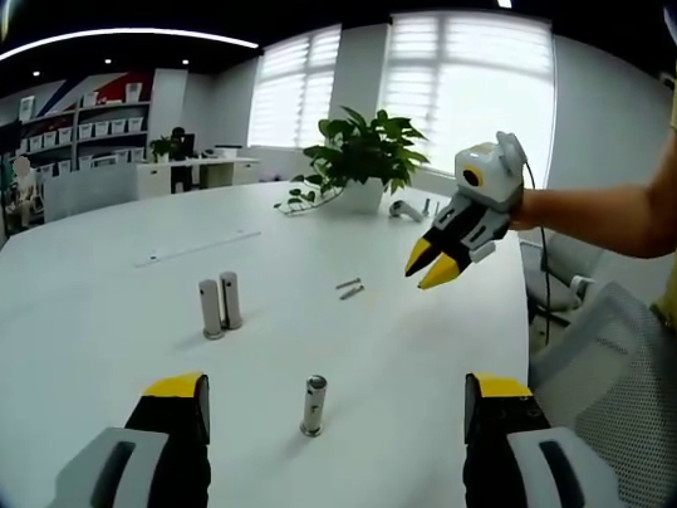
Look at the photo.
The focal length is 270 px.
- Does the camera see the spot at pixel [406, 468] at a greater distance than the spot at pixel [352, 50]? Return a boolean.
- False
- Would the lone upright metal pin be farther from the viewpoint than the spot at pixel [162, 366]? Return a boolean.
- False
